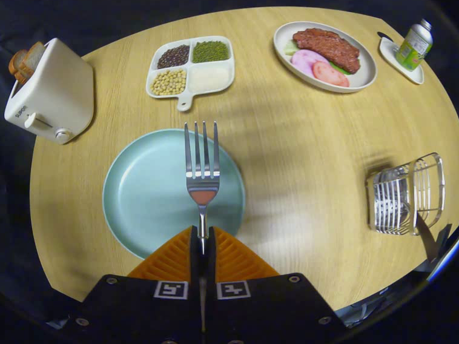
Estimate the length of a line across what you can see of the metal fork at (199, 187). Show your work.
Actual size ≈ 2.5 cm
Opposite edges: (187, 188), (219, 187)
Apparent size = √((219 - 187)² + (188 - 187)²) = 32 px
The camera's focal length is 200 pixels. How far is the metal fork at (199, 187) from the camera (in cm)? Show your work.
Depth = focal length × actual size / apparent size = 200 × 2.5 / 32 = 15.6 cm
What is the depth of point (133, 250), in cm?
23.4
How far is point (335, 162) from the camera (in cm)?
24.0
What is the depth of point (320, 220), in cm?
22.2
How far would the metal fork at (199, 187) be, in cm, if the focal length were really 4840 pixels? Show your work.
Depth = focal length × actual size / apparent size = 4840 × 2.5 / 32 = 378.1 cm
